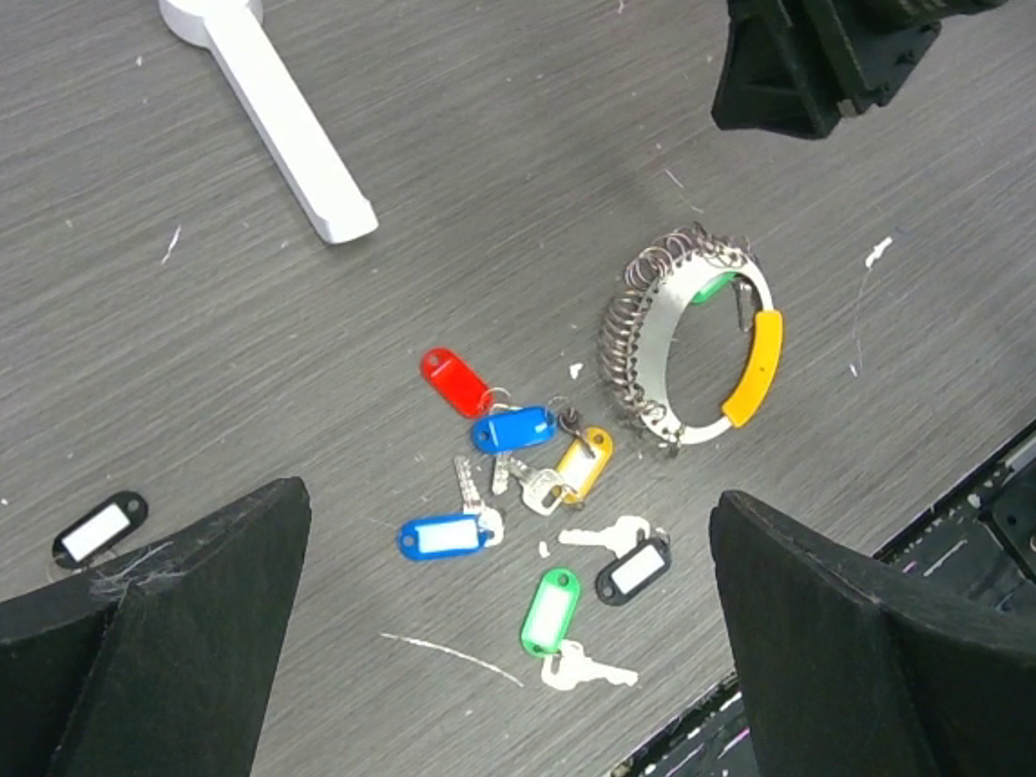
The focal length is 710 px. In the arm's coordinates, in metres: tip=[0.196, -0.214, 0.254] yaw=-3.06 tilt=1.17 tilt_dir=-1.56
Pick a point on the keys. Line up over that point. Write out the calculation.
Keys: pixel (515, 428)
Going straight down, the gripper lands at: (439, 574)
Gap right in the image ≈ 0.038 m
Gap up in the image ≈ 0.080 m
Image right, in the arm's axes = (cos(yaw), sin(yaw)) = (cos(-3.06), sin(-3.06)) = (-0.997, -0.082)
Image up, in the arm's axes = (-sin(yaw), cos(yaw)) = (0.082, -0.997)
Move = gap right × image right + gap up × image up = 0.038 × (-0.997, -0.082) + 0.080 × (0.082, -0.997) = (-0.031, -0.083) m
Goal = tip + move = (0.196, -0.214) + (-0.031, -0.083) = (0.165, -0.297) m
Distance to move = √((-0.031)² + (-0.083)²) = 0.089 m
Already lined up (within 0.02 m)? 0.089 ≥ 0.02, so no
